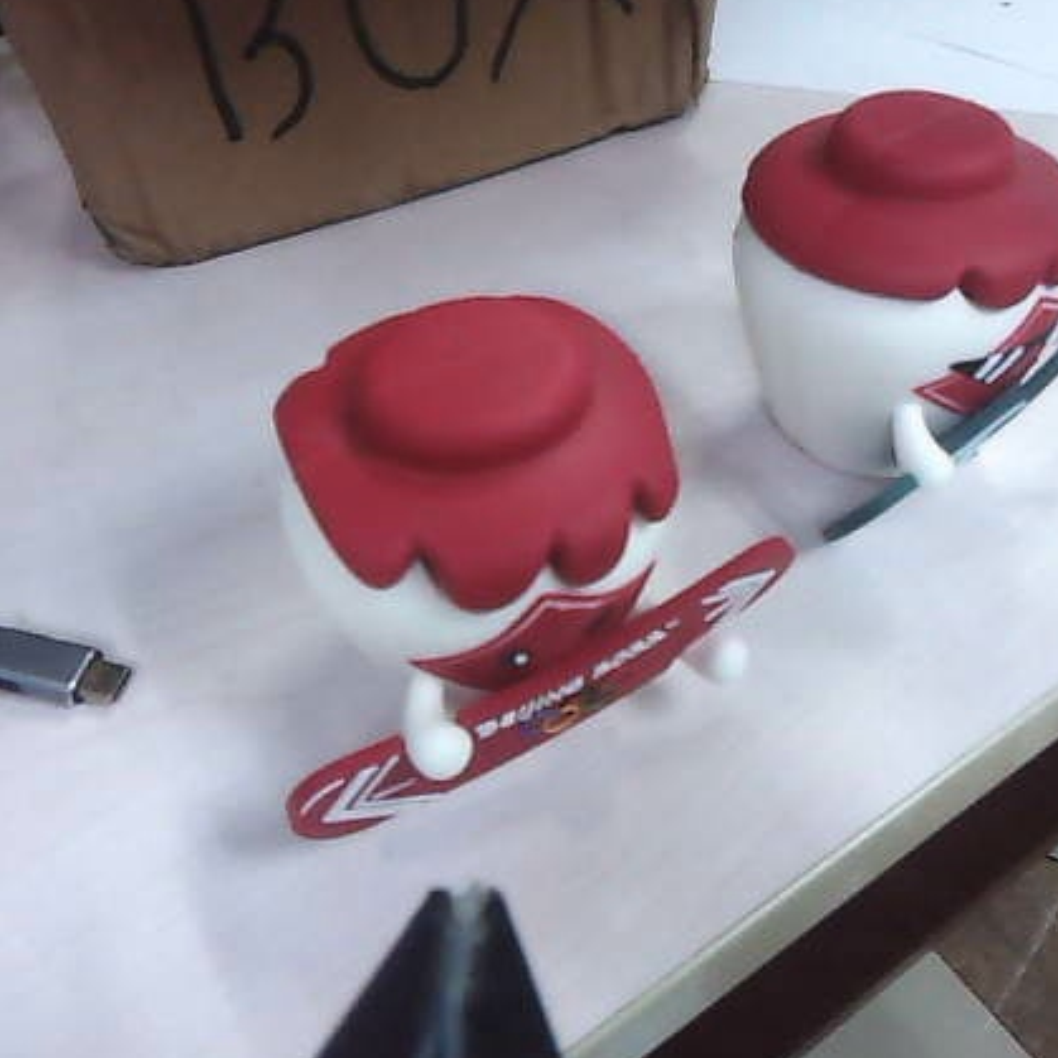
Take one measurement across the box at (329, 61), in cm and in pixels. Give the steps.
True span ≈ 19.2 cm
Endpoints: (23, 61), (703, 61)
Apparent span = 703 - 23 = 680 px
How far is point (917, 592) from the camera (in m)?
0.233
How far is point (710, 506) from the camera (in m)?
0.252
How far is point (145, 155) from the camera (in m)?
0.293
